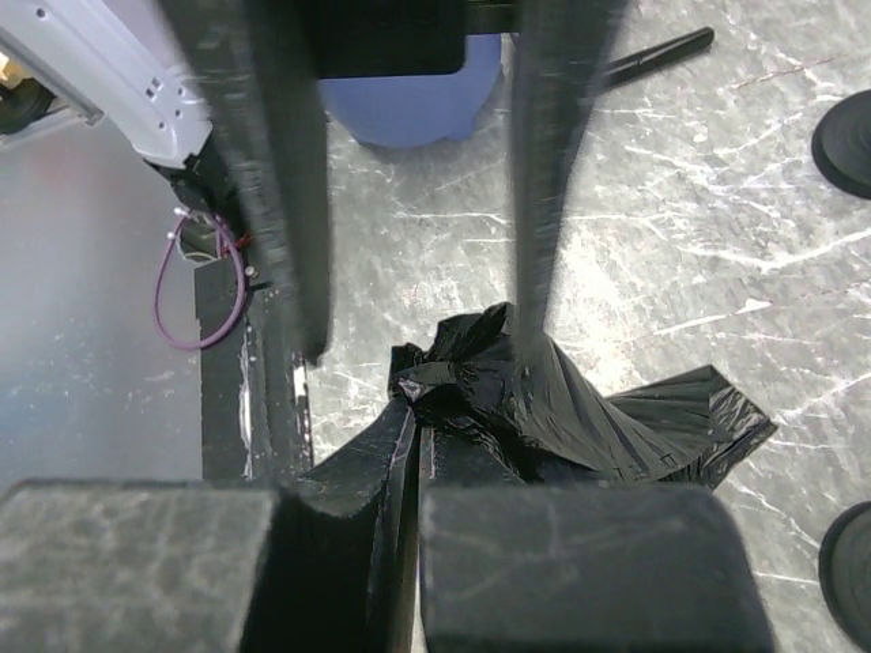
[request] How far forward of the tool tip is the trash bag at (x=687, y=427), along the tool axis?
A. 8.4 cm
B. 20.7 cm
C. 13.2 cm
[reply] C
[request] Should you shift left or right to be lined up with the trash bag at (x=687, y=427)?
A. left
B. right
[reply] B
